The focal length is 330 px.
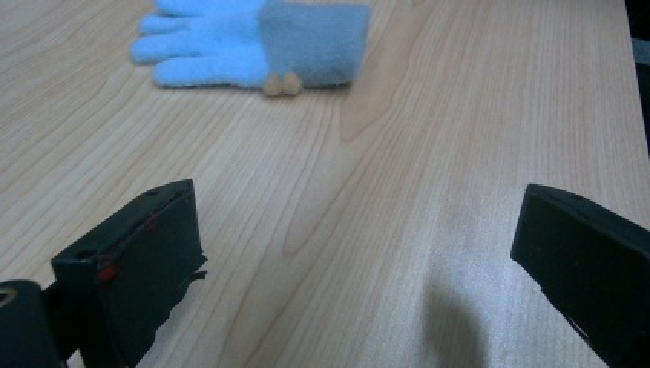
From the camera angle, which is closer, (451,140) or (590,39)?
(451,140)

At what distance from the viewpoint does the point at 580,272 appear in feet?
0.23

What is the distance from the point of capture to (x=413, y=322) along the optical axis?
107mm

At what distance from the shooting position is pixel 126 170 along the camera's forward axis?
14.0 centimetres

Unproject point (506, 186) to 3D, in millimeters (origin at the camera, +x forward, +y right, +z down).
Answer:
(137, 75, 1)

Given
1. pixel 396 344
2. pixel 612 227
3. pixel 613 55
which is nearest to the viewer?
pixel 612 227

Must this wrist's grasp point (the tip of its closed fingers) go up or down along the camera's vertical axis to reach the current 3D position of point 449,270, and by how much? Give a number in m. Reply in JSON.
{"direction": "down", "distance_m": 0.023}

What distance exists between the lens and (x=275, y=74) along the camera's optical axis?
6.42 inches

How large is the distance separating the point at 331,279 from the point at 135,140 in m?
0.11

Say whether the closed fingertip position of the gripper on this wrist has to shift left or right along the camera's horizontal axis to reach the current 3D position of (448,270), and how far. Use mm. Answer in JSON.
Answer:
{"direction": "right", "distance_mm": 34}

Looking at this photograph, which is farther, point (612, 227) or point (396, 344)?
point (396, 344)

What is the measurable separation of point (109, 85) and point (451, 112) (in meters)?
0.17

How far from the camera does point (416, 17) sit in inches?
8.25

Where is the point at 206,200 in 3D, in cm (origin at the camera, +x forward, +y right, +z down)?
(13.2, -4.7, 0.6)

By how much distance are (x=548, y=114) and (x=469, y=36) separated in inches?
2.76

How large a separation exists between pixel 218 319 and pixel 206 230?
1.31 inches

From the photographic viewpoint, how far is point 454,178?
5.47 inches

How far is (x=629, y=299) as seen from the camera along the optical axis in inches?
2.37

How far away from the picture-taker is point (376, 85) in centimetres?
17.3

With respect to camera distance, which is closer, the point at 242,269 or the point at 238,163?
the point at 242,269

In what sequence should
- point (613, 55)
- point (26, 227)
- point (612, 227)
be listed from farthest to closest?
point (613, 55), point (26, 227), point (612, 227)

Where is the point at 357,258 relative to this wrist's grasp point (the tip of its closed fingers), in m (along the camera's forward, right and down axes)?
(0.005, 0.002, 0.019)

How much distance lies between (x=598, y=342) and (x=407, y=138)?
102 mm

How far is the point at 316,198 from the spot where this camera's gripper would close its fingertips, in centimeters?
2.3

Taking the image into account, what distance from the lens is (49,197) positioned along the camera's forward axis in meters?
0.13

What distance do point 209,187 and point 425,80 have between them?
12.1cm

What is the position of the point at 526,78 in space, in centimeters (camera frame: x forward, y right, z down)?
(17.7, 10.8, -5.6)
